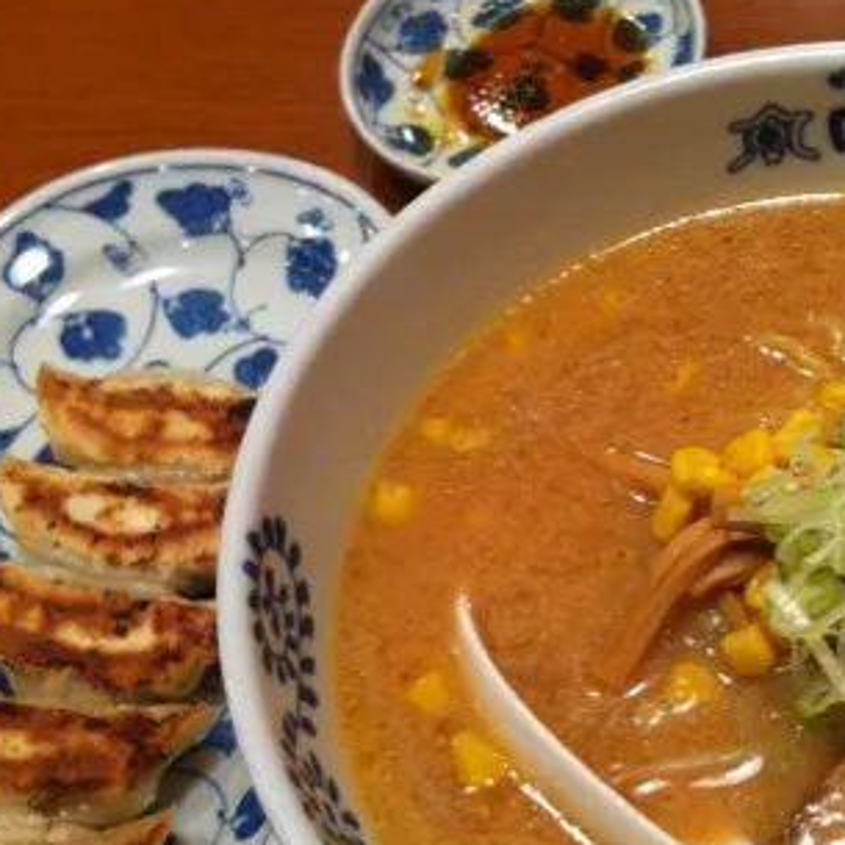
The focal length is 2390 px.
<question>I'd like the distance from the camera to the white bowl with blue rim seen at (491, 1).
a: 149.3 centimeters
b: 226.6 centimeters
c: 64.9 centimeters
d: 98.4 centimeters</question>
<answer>c</answer>
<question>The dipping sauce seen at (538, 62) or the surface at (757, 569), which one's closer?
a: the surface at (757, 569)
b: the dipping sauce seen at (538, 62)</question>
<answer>a</answer>
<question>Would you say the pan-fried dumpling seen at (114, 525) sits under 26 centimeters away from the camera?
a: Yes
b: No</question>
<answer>b</answer>
